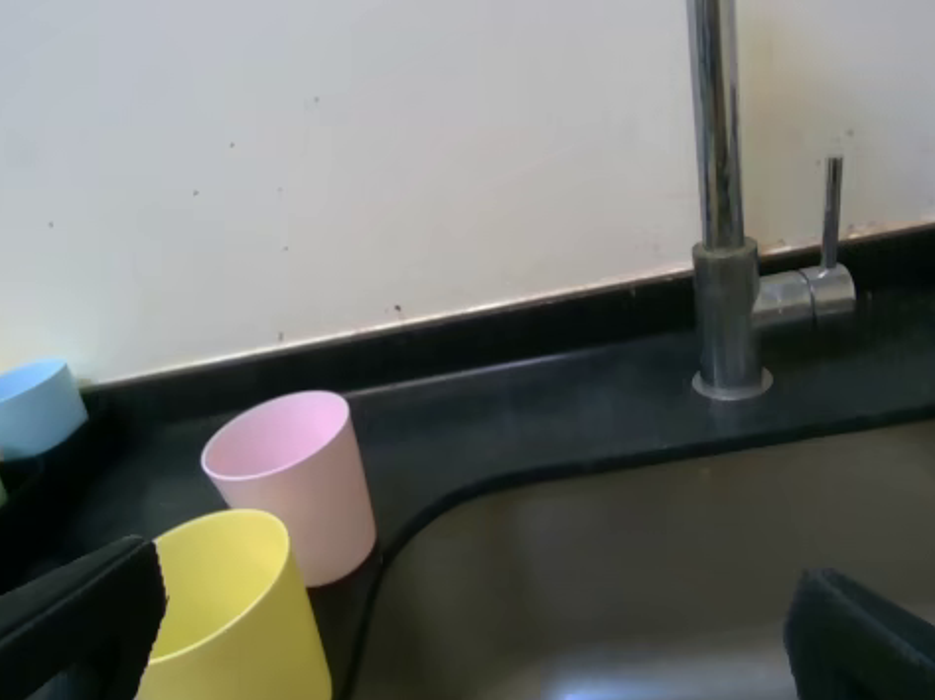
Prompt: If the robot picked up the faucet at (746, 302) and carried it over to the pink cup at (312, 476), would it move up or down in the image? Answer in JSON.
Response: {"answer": "down"}

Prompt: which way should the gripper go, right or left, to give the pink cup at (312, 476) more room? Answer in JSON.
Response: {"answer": "right"}

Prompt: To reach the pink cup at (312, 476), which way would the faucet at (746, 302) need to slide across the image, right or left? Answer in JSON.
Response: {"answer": "left"}

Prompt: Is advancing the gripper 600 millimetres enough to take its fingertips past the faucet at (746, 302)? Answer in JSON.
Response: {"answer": true}

